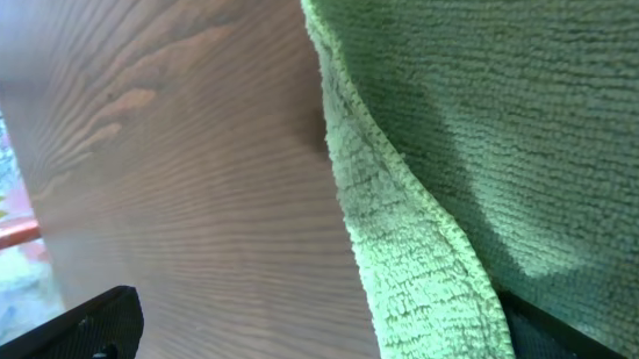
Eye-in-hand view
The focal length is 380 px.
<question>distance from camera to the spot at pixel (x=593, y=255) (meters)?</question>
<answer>0.078 meters</answer>
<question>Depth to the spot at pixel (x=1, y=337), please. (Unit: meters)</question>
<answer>0.706 meters</answer>
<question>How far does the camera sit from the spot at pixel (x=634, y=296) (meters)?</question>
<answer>0.076 meters</answer>
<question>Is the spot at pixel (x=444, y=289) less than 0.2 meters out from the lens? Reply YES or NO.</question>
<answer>YES</answer>
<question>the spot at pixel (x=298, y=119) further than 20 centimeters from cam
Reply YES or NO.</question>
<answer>NO</answer>
